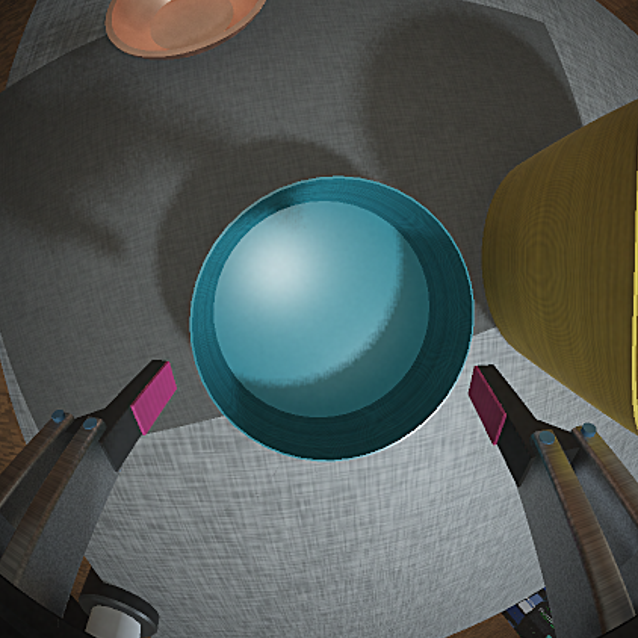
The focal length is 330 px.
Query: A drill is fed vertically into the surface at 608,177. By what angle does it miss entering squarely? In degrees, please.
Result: 85°
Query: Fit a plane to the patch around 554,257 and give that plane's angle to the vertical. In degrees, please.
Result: 8°
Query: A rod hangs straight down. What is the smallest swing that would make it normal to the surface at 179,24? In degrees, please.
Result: 0°
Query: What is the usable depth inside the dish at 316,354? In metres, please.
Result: 0.045 meters
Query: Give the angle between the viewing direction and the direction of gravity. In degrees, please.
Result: 14°
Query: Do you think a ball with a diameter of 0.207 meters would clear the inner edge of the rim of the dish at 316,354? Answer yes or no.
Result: no
